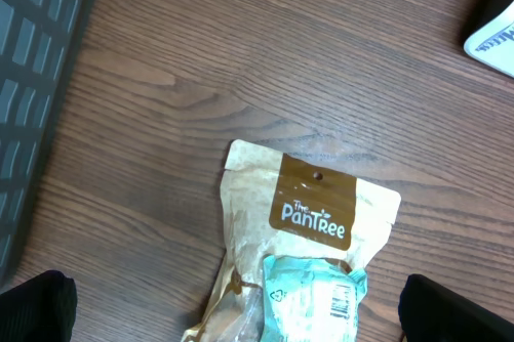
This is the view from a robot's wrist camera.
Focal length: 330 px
### What left-right shift would put the TCP in line with the barcode? I need it in metres.
0.078 metres to the right

### Depth reading at the brown snack bag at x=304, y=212? I need it in metres.
0.258 metres

### How far forward, along the gripper's axis, is the barcode from the tips of the jaws? I need it in metres.
0.100 metres

